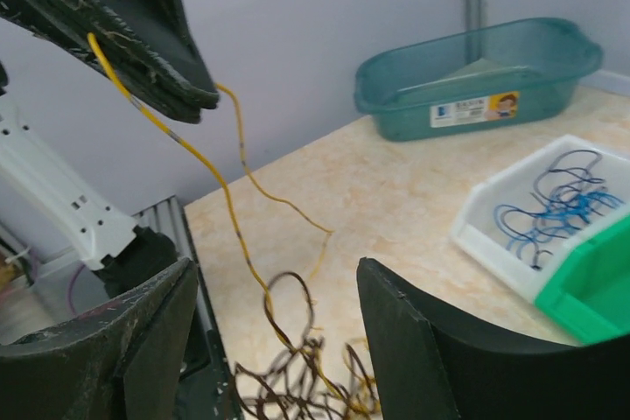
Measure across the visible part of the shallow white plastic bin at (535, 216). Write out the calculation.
Real size ≈ 18.6 cm
Endpoints: (480, 263), (613, 151)
Size in the image = √((613 − 480)² + (263 − 151)²) = 174 px
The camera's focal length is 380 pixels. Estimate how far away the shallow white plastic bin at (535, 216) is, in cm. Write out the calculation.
Distance from the camera = focal length × real size ÷ size in the image = 380 × 18.6 ÷ 174 = 40.6 cm
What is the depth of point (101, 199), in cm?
40.9
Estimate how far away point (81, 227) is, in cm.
39.1
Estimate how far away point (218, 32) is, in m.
0.648
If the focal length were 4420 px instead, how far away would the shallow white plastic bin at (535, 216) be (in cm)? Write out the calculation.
Distance from the camera = focal length × real size ÷ size in the image = 4420 × 18.6 ÷ 174 = 472.5 cm
